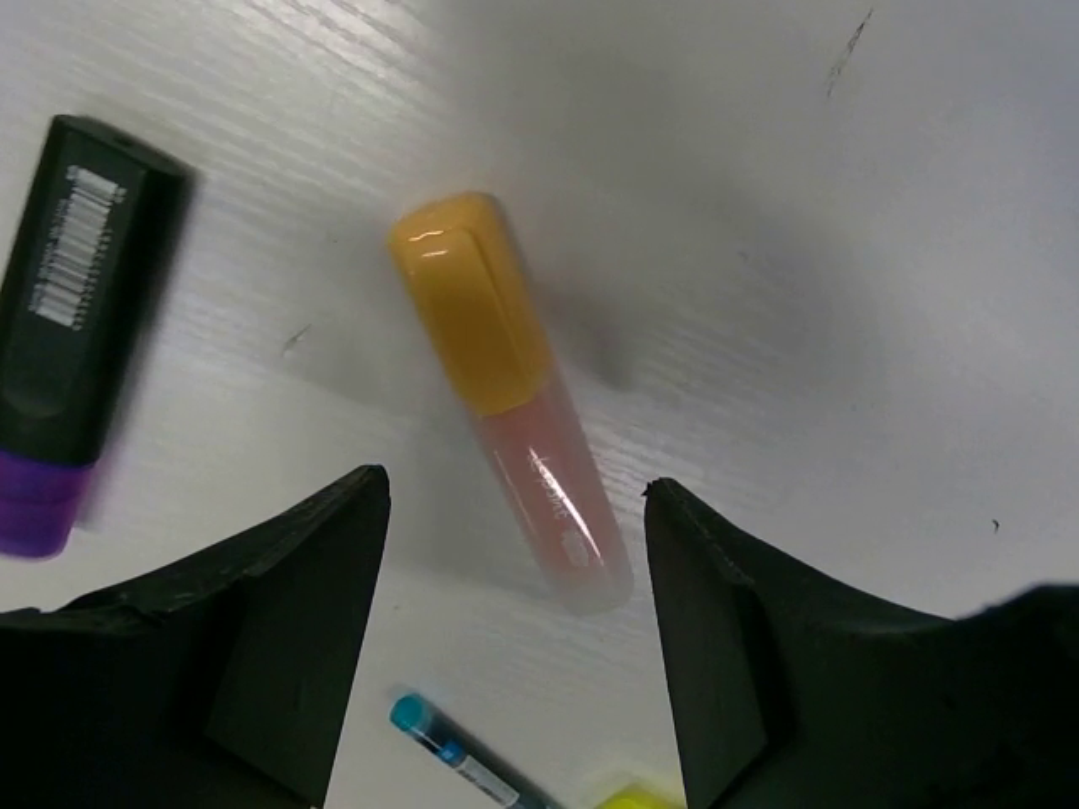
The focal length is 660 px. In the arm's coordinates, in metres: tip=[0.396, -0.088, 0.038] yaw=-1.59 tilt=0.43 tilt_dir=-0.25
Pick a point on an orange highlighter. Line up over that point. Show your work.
Orange highlighter: at (450, 248)
Where the gripper would land: (509, 452)
Error right in the picture: about -0.012 m
Error up in the picture: about 0.052 m
Picture right, in the arm's axes = (cos(yaw), sin(yaw)) = (cos(-1.59), sin(-1.59)) = (-0.019, -1.000)
Picture up, in the arm's axes = (-sin(yaw), cos(yaw)) = (1.000, -0.019)
Move = error right * picture right + error up * picture up = -0.012 * (-0.019, -1.000) + 0.052 * (1.000, -0.019) = (0.052, 0.011) m
New position = tip + move = (0.396, -0.088) + (0.052, 0.011) = (0.448, -0.077) m
Distance to move = sqrt(0.052^2 + 0.011^2) = 0.053 m
Lined up before moving (within 0.02 m)? 0.053 >= 0.02, so no
